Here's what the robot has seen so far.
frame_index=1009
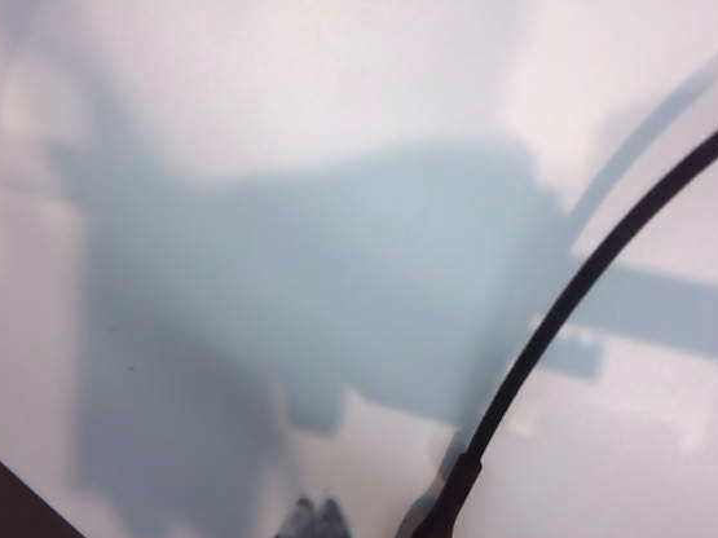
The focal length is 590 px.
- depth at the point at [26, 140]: 14.5cm.
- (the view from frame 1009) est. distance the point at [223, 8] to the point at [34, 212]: 7.4cm.
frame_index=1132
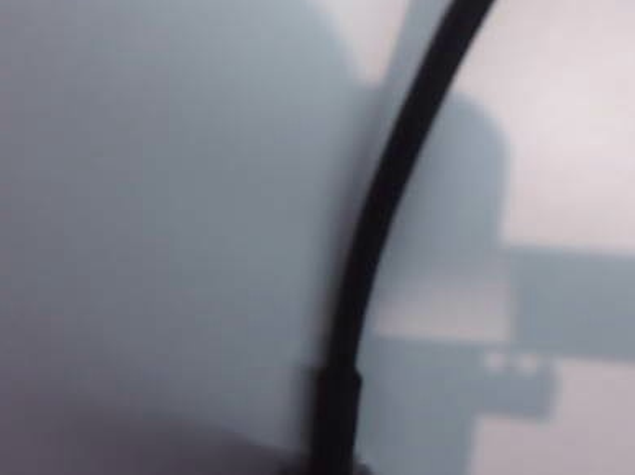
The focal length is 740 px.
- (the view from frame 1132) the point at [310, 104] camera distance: 7.8cm.
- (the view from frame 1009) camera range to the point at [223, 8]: 12.2cm.
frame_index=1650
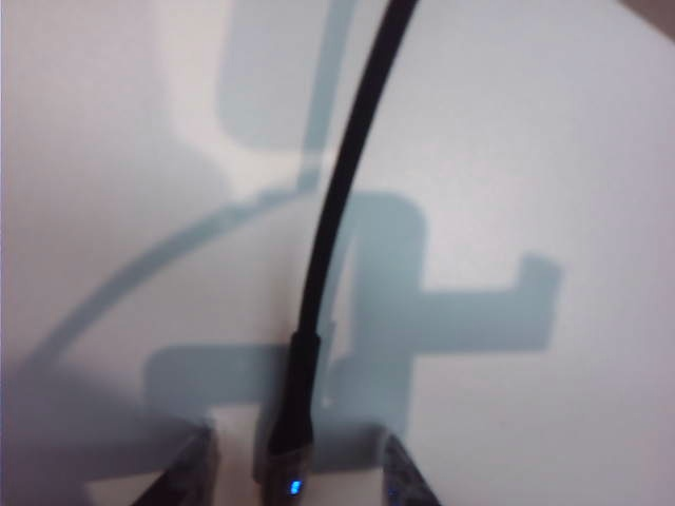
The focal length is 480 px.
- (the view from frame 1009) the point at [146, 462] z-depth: 16.8cm.
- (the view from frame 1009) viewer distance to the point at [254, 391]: 15.0cm.
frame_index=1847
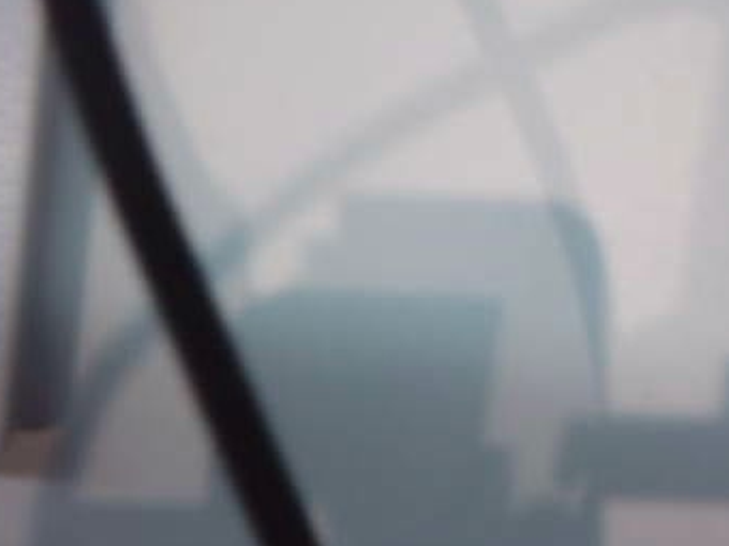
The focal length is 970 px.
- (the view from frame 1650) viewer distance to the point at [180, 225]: 8.4cm.
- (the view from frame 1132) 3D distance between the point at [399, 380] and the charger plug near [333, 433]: 1.1cm.
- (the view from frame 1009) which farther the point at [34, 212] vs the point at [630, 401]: The point at [34, 212].
